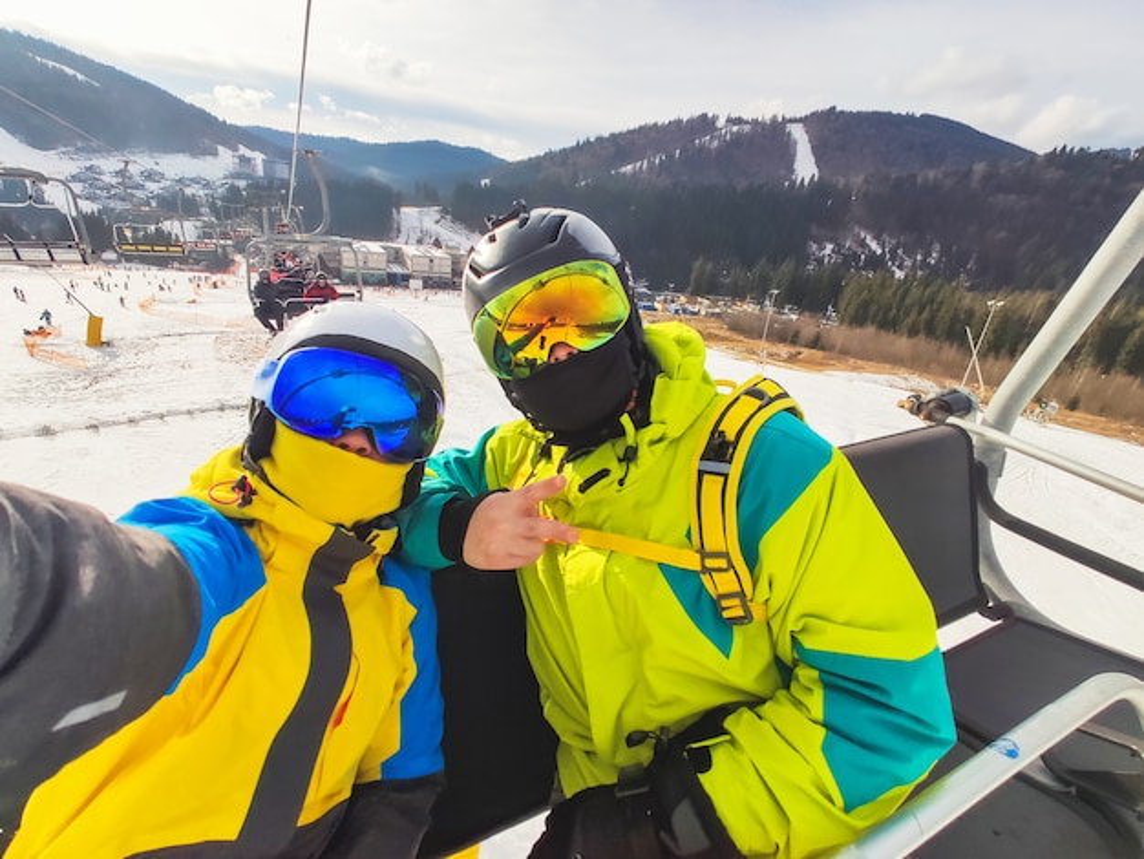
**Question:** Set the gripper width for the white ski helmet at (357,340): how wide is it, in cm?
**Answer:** 20.4 cm

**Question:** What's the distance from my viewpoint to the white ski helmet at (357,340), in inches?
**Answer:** 36.0 in

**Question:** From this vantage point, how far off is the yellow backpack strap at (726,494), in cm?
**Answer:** 86.2 cm

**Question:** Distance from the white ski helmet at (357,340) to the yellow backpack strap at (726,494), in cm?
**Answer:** 51.1 cm

